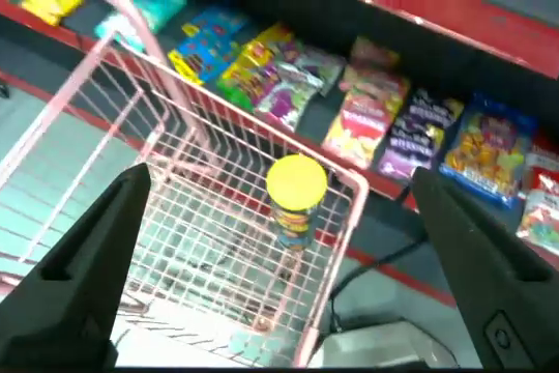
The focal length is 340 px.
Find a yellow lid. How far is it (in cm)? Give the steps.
Position in the image: (295, 174)
Edge pixels: (296, 154), (296, 210)
Span in pixels = 210 - 154 = 56 px
True span: about 6.9 cm
Depth = focal length * true span / span in pixels = 340 * 6.9 / 56 = 41.9 cm
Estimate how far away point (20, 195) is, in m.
1.235
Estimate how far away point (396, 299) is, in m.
1.177
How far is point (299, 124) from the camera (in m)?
0.759
